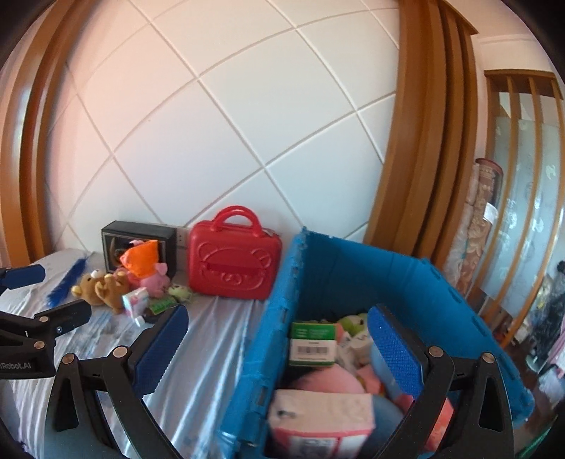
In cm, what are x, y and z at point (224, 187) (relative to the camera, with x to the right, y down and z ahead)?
(-18.5, -18.3, 71.5)

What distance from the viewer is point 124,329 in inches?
17.43

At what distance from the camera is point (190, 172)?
26.62 inches

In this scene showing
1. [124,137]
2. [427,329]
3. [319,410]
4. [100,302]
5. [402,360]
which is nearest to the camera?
[402,360]

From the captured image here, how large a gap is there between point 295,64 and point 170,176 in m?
0.595

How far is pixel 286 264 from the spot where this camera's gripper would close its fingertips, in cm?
26.8

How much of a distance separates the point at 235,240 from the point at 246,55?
646mm

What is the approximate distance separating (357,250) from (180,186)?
609 mm

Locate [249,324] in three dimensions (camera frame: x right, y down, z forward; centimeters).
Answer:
(-8.3, 24.2, 59.7)

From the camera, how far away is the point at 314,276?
61.2cm

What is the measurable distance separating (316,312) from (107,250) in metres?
0.742

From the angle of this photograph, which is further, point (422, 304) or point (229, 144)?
point (229, 144)

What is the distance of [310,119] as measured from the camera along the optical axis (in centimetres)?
66.8

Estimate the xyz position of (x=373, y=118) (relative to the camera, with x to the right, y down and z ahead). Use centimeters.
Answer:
(36.6, -47.1, 68.8)

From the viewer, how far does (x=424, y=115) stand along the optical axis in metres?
0.589

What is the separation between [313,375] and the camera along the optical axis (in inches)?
8.32

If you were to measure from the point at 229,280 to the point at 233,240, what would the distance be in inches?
5.04

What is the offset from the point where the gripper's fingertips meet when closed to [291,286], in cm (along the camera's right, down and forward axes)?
(1.7, 2.6, 16.2)

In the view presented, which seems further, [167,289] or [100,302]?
[167,289]

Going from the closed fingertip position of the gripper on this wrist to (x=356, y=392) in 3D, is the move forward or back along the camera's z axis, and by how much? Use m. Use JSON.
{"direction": "forward", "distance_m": 0.061}

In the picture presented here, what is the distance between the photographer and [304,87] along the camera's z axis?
0.619 m

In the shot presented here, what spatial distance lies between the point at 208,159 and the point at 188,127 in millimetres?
139

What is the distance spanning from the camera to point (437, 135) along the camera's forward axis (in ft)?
1.920

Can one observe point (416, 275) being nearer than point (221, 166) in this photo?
Yes

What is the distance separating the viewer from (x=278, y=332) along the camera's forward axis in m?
0.205

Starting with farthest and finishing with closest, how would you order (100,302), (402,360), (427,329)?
1. (100,302)
2. (427,329)
3. (402,360)

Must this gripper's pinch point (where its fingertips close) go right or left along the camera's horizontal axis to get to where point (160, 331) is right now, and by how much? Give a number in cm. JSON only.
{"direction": "left", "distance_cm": 5.2}
